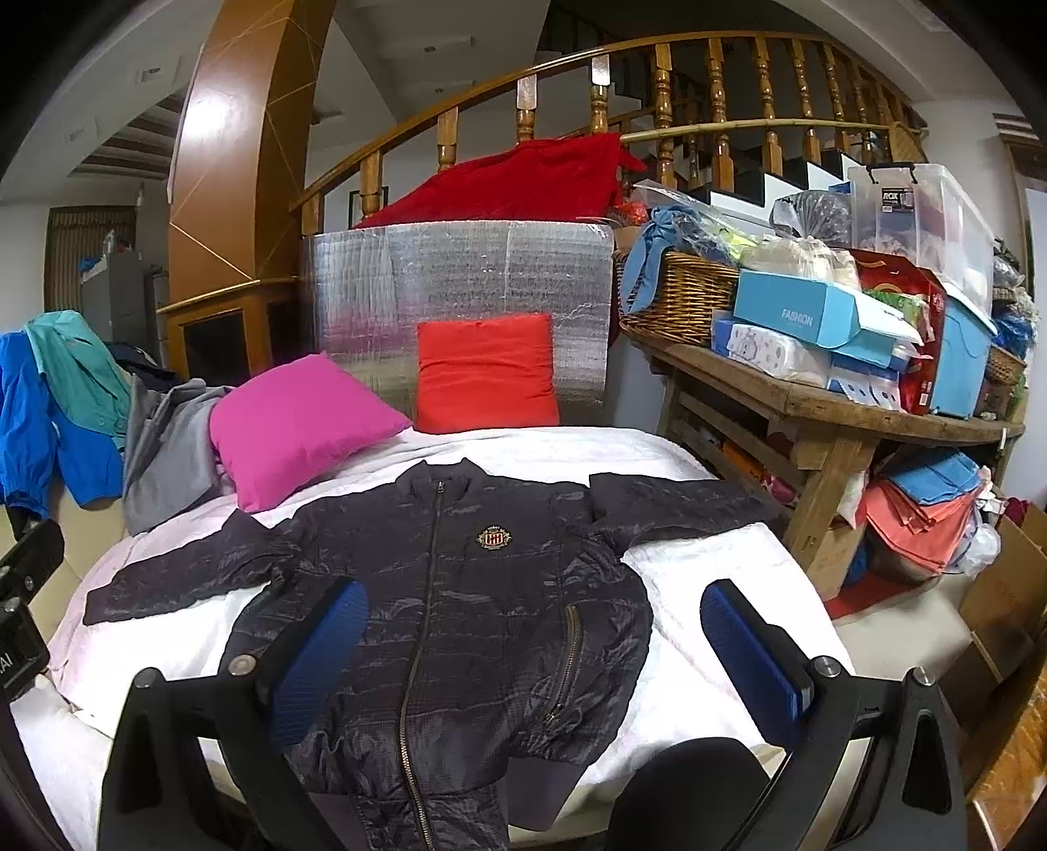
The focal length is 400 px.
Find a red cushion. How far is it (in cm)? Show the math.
Pixel: (487, 373)
Edge pixels: (417, 378), (553, 368)
Apparent size = √((553 - 417)² + (378 - 368)²) = 136 px
True size ≈ 39.1 cm
Depth = focal length × true size / apparent size = 400 × 39.1 / 136 = 115.0 cm
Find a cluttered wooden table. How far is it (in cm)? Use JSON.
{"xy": [824, 406], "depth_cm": 51.5}
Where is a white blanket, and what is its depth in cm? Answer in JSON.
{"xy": [693, 569], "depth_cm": 53.0}
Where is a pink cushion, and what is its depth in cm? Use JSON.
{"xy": [294, 426], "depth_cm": 69.0}
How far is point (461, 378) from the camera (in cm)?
109.4
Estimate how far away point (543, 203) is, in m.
1.039
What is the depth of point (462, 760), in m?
0.249
